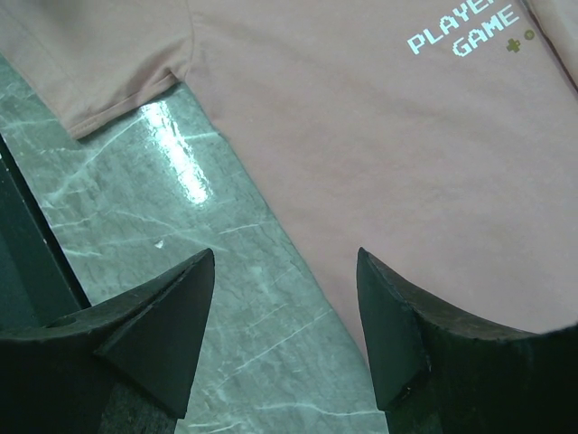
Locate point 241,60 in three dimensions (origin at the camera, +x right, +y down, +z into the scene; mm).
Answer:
(-42, -120, 274)

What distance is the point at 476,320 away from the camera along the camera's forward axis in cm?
7.9

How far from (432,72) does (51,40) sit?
0.989 feet

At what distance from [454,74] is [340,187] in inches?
4.73

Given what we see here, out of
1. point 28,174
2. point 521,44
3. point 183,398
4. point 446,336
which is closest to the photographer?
point 446,336

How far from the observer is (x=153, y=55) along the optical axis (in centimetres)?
27.8

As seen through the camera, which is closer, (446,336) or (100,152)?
(446,336)

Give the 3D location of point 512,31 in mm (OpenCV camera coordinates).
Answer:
(161, -137, 262)

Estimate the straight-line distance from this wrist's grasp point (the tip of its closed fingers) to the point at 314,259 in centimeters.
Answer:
12.4

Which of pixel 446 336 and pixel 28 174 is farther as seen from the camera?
pixel 28 174

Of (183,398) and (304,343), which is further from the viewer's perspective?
(304,343)

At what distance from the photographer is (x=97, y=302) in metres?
0.280

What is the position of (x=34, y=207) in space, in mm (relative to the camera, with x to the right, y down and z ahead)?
(-211, -6, 283)

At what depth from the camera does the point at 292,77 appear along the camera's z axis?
0.894 ft

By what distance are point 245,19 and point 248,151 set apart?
10.3cm

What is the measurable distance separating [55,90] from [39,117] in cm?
2.6

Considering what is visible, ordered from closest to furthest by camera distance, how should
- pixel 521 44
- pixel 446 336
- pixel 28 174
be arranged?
pixel 446 336
pixel 521 44
pixel 28 174

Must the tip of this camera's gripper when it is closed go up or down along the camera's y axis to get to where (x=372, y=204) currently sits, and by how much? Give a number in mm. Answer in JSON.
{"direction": "up", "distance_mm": 26}

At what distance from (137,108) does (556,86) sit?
1.047 feet

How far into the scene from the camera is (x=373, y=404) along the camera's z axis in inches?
10.61

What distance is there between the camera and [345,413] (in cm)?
27.0

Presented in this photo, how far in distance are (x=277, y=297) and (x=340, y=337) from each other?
0.057 meters

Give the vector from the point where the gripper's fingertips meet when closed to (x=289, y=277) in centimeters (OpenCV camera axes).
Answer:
(0.0, 2.9, 12.3)

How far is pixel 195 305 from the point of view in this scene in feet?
0.398

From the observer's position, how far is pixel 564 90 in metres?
0.260

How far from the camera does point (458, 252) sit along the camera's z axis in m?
0.265

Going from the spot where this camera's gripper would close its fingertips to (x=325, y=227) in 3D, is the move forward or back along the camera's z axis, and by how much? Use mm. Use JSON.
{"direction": "forward", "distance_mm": 122}
